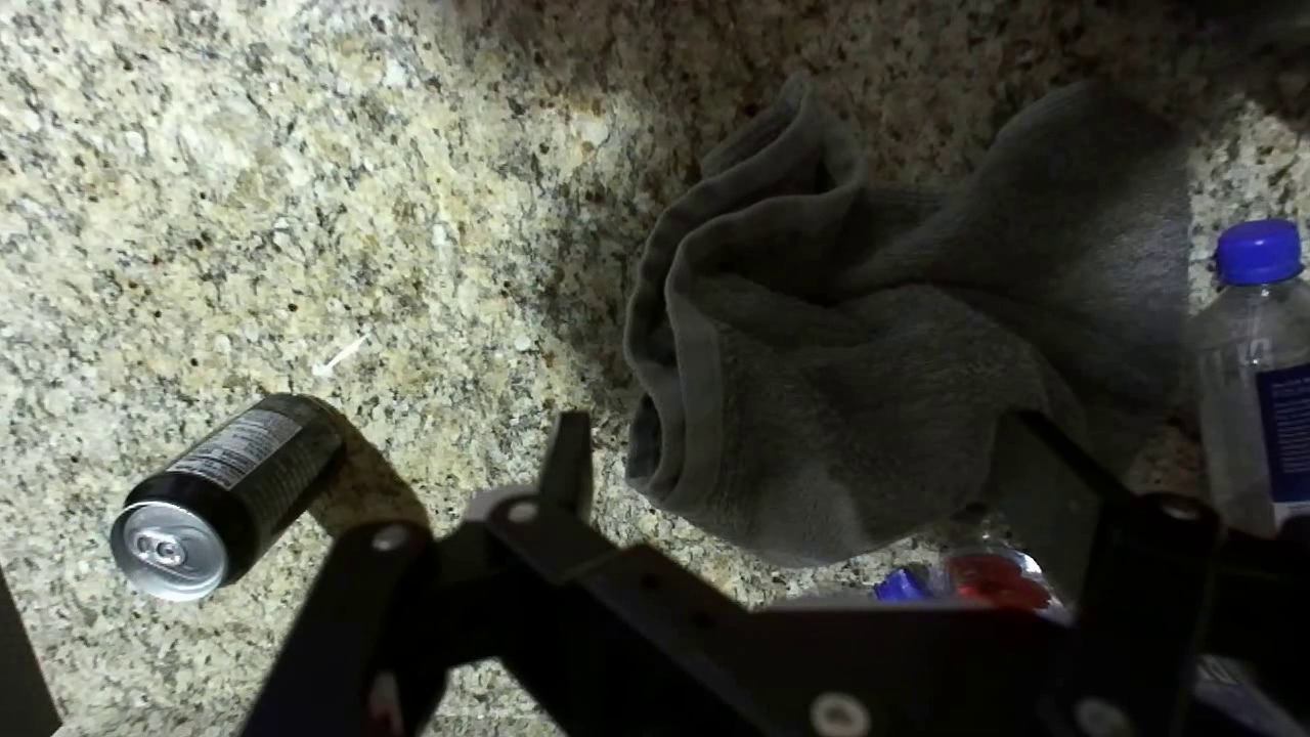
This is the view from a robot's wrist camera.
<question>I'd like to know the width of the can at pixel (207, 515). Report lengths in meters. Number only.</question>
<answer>0.064</answer>
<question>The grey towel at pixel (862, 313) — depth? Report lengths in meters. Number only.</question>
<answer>0.360</answer>
